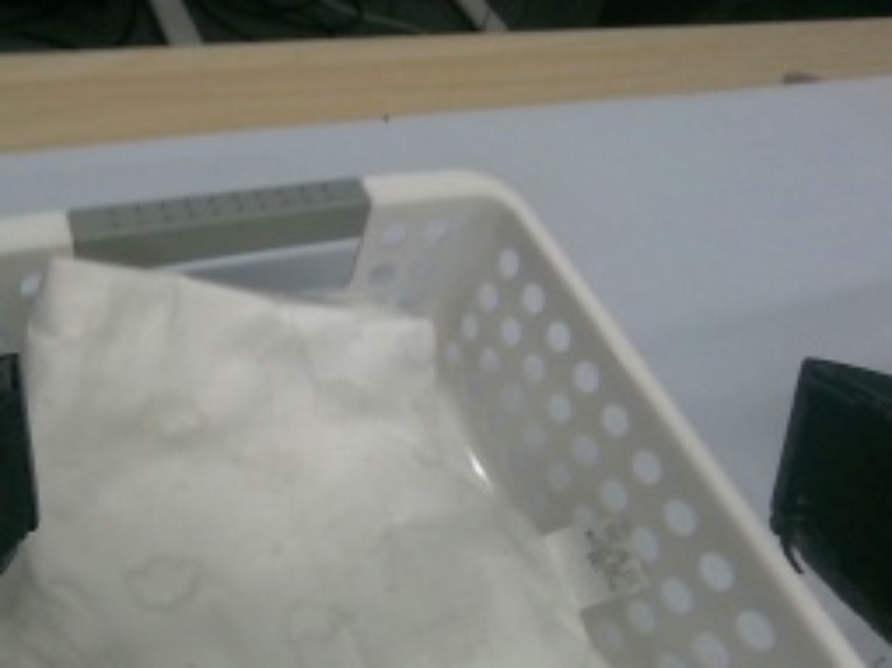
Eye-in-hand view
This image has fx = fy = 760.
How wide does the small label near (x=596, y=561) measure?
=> Approximately 2.0 cm.
